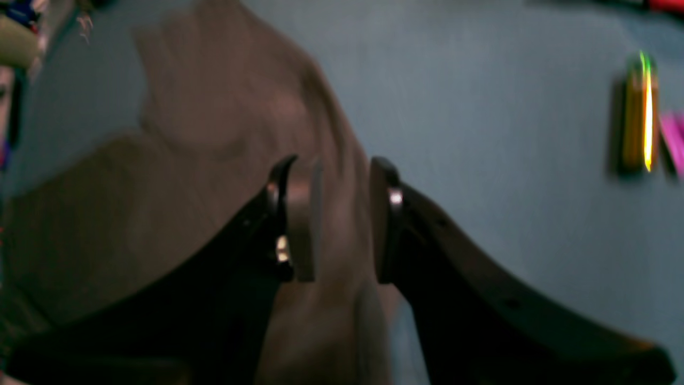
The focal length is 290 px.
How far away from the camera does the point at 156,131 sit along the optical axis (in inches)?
11.77

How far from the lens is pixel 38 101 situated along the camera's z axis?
43.6 cm

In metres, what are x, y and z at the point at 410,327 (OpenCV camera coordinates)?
(0.040, 0.079, 0.172)

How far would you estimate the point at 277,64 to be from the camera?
24.3cm

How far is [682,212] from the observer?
136mm

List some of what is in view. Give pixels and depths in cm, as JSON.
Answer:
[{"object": "yellow-green marker", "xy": [639, 115], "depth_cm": 14.5}]

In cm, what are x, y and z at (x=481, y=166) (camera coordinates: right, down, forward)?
(8.0, -1.6, 17.0)

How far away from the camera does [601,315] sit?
0.465 feet

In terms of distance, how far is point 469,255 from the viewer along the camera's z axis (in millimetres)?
67

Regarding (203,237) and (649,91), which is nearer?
(649,91)

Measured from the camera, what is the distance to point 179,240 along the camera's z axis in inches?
10.42

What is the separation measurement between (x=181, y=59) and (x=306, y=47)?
0.509 feet

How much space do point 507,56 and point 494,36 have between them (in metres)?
0.016

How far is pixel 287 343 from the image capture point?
200 mm

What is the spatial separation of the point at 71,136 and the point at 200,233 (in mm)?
279

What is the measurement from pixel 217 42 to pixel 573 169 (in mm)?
304

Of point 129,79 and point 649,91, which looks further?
point 129,79

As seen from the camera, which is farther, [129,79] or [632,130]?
[129,79]
